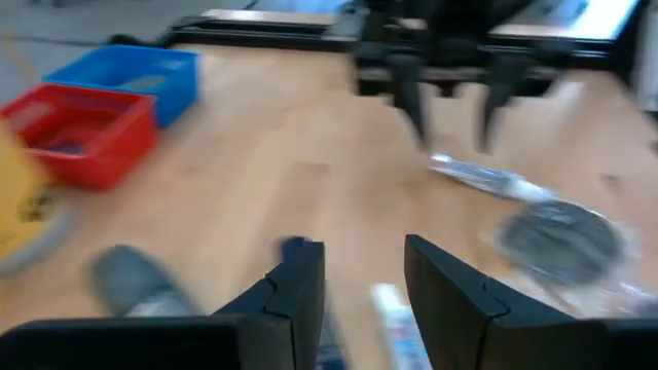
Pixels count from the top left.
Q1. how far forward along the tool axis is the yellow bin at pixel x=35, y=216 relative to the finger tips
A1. About 0.152 metres.

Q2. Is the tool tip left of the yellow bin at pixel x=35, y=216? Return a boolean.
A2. false

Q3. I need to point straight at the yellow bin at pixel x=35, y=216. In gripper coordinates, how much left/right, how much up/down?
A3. Left by 0.256 metres and down by 0.059 metres.

